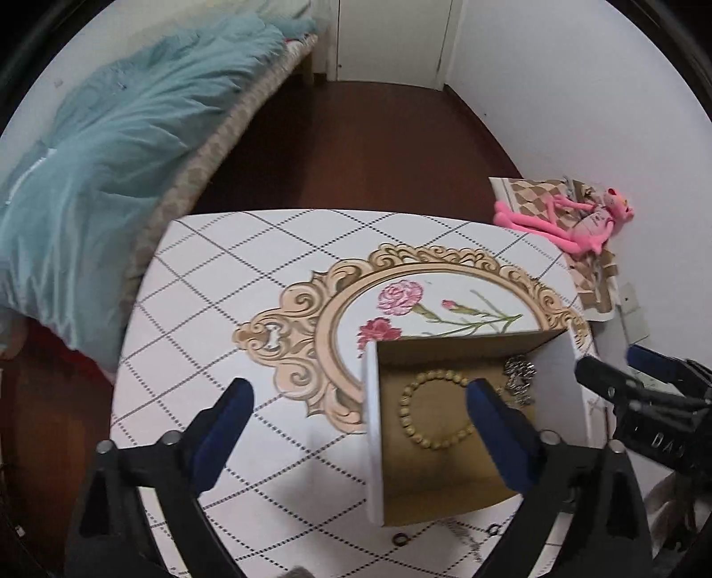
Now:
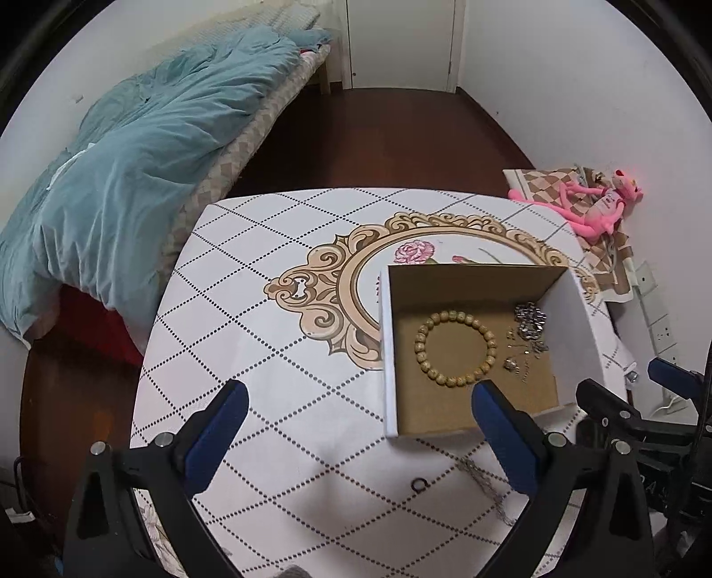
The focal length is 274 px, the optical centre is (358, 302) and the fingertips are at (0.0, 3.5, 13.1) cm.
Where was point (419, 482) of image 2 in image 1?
[401, 537]
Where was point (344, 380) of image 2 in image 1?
[324, 445]
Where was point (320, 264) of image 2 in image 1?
[295, 308]
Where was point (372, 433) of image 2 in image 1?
[354, 496]
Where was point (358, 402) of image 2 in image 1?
[339, 466]
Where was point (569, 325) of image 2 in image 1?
[560, 384]
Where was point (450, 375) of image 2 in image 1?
[435, 438]
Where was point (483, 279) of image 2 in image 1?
[477, 343]
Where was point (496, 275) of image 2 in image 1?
[492, 340]
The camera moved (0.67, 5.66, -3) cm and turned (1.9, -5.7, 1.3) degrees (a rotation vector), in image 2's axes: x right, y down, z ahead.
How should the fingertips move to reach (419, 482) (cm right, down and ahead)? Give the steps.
In image 1: (401, 537)
Lens distortion: too large to triangulate
Estimated depth ~ 18.4 cm
Right of the camera ~ 5.1 cm
Down from the camera ~ 14.7 cm
Offset = (right, down, depth) - fingertips = (5.1, 14.7, 18.4) - (0.0, 3.5, 13.1) = (5.1, 11.2, 5.3) cm
If I closed now, would that point be between the fingertips? no
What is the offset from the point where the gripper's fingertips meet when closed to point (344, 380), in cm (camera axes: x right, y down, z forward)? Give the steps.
In image 1: (324, 445)
Lens distortion: too large to triangulate
Estimated depth ~ 23.1 cm
Right of the camera ~ -1.2 cm
Down from the camera ~ 6.8 cm
Offset = (right, down, depth) - fingertips = (-1.2, 6.8, 23.1) - (0.0, 3.5, 13.1) = (-1.2, 3.3, 10.0) cm
If I closed now, would that point be between the fingertips? no
